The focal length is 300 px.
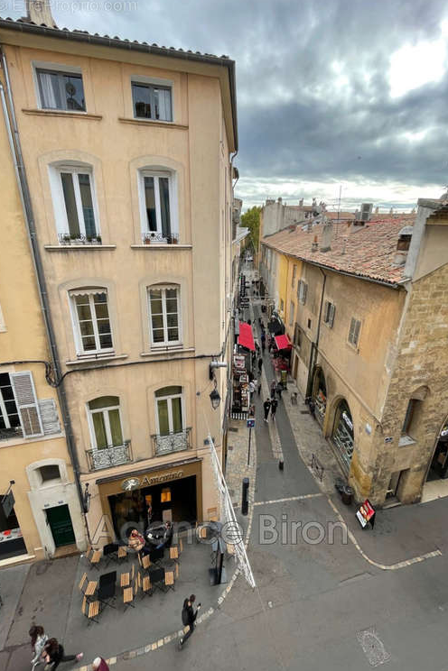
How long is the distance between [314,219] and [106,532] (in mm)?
36853

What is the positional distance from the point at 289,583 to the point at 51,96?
1547cm

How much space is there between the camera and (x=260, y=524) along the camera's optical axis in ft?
39.8

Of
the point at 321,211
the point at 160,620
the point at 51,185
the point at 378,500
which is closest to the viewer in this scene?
the point at 51,185

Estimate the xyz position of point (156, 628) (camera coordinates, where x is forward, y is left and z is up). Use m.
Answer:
(8.62, 1.96, -8.50)

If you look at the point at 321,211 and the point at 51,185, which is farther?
the point at 321,211

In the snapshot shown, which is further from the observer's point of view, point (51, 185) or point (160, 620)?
point (160, 620)

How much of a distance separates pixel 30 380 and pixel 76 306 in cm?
245

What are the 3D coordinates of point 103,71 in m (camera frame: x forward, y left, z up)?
(6.86, 2.81, 6.14)

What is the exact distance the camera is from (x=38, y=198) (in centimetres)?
705

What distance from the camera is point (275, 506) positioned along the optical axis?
13.0m

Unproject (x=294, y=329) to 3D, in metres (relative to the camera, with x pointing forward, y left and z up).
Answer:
(24.74, -5.79, 0.48)

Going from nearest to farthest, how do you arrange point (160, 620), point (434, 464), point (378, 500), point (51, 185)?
point (51, 185) → point (160, 620) → point (378, 500) → point (434, 464)

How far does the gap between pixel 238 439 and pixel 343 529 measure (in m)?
6.85

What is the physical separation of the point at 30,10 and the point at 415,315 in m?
13.3

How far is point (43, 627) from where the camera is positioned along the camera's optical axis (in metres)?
8.61

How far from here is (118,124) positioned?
7188 millimetres

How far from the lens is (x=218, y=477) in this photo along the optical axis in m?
9.59

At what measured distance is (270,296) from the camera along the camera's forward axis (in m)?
40.0

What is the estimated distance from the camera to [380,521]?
41.1ft

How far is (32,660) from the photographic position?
7.53 metres

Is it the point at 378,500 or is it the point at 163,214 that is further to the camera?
the point at 378,500

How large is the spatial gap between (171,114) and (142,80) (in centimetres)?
94
